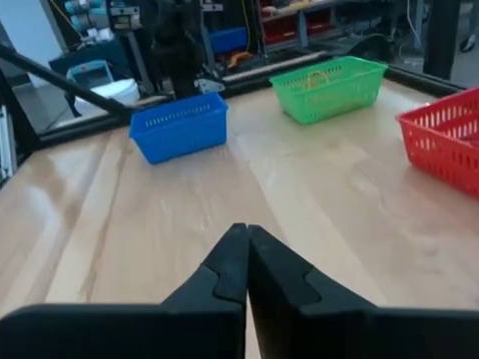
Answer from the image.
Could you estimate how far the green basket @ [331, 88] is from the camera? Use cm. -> around 46.8 cm
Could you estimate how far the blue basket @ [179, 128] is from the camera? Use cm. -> around 48.2 cm
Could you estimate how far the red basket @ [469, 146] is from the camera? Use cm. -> around 26.6 cm
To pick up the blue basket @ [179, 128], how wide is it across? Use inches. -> around 5.5 in
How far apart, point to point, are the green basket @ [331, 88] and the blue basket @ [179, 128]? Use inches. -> around 9.1 in
